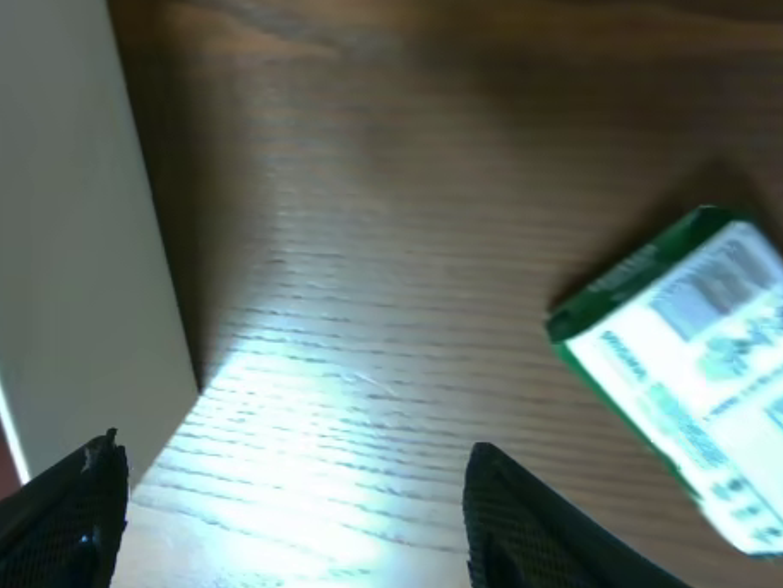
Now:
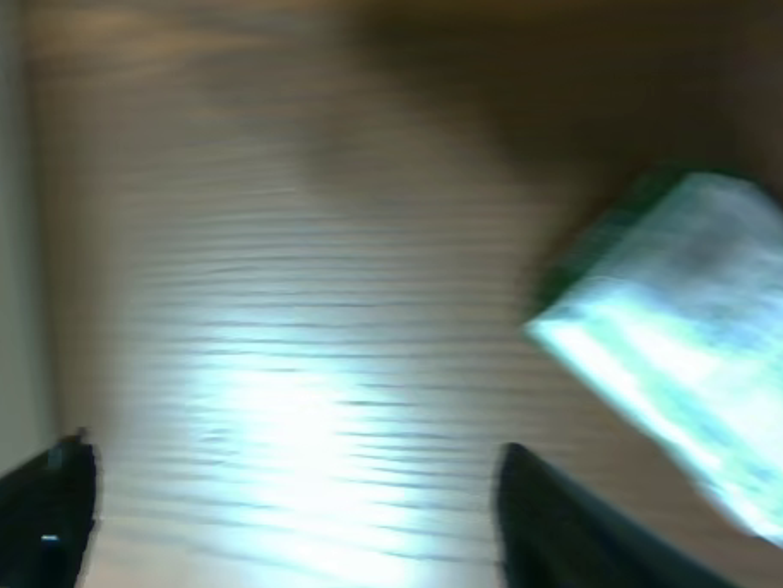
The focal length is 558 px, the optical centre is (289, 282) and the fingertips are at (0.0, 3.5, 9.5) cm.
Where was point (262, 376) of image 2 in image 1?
[292, 364]
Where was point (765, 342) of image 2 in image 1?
[769, 376]
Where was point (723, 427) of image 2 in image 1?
[719, 450]
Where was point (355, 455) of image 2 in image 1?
[366, 444]
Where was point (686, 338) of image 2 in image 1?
[699, 366]
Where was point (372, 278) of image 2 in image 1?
[410, 283]
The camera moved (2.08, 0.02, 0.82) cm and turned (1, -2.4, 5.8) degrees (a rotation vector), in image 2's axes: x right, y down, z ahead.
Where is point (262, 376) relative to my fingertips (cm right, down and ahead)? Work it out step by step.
Same point in image 1: (292, 364)
Lens distortion: small
Corrected for the turn = (292, 364) rotated by (-1, 2.4, -5.8) degrees = (324, 372)
Shift in x = 324 − 262 = 62 px
Pixels from centre = 324 − 289 = 35 px
Depth = (focal length × move right − pixels from centre × move ahead) / shift = (558 × 2.08 − 35 × 0.82) / 62 = (1160.64 − 28.7) / 62 = 1131.94 / 62 = 18.3 cm
Right of the camera = (x − centre x) × depth / focal length = (262 − 289) × 18.3 / 558 = -0.9 cm
Down from the camera = (y − centre y) × depth / focal length = (376 − 282) × 18.3 / 558 = 3.1 cm
From the fingertips = (right, down, depth) − fingertips = (-0.9, 3.1, 18.3) − (0.0, 3.5, 9.5) = (-0.9, -0.4, 8.8) cm
Between the fingers? no
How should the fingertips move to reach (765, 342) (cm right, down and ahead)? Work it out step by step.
Same point in image 1: (769, 376)
Lens distortion: small
Corrected for the turn = (769, 376) rotated by (-1, 2.4, -5.8) degrees = (820, 338)
Shift in x = 820 − 765 = 55 px
Pixels from centre = 820 − 289 = 531 px
Depth = (focal length × move right − pixels from centre × move ahead) / shift = (558 × 2.08 − 531 × 0.82) / 55 = (1160.64 − 435.42) / 55 = 725.22 / 55 = 13.2 cm
Right of the camera = (x − centre x) × depth / focal length = (765 − 289) × 13.2 / 558 = 11.3 cm
Down from the camera = (y − centre y) × depth / focal length = (342 − 282) × 13.2 / 558 = 1.4 cm
From the fingertips = (right, down, depth) − fingertips = (11.3, 1.4, 13.2) − (0.0, 3.5, 9.5) = (11.3, -2.1, 3.7) cm
Between the fingers? no
